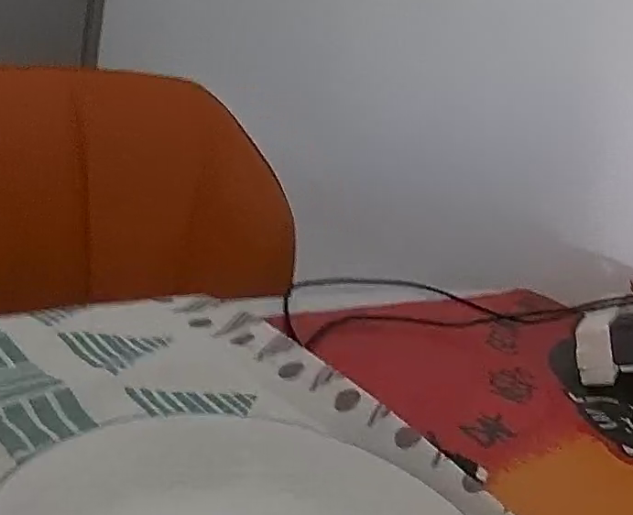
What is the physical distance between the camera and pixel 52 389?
0.349 metres

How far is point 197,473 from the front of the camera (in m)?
0.280

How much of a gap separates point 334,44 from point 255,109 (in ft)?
0.728

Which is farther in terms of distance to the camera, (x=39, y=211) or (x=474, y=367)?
(x=39, y=211)

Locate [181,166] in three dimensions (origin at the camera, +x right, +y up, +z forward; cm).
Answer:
(-15.3, 10.8, 78.3)

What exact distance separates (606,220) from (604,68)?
188 mm

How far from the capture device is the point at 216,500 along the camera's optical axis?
275mm

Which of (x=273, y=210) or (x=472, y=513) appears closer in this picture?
(x=472, y=513)

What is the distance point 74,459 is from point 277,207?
583mm

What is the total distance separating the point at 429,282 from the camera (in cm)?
99.7

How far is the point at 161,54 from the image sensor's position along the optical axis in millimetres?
1441

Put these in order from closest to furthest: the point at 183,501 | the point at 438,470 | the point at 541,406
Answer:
the point at 183,501 → the point at 438,470 → the point at 541,406

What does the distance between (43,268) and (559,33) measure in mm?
697

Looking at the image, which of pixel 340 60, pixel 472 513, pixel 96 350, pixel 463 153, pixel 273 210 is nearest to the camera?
pixel 472 513

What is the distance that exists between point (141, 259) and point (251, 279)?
128mm

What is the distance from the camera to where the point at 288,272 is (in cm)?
82.1

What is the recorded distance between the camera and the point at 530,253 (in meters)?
0.882

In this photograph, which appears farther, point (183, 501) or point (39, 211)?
point (39, 211)

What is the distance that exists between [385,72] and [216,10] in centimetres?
44.6

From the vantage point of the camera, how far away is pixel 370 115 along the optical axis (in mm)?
1058

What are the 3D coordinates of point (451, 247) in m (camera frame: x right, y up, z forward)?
(0.194, 0.018, 0.972)

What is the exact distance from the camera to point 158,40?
4.739 feet

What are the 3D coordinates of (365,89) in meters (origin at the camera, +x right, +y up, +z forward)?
(0.084, 0.266, 1.060)
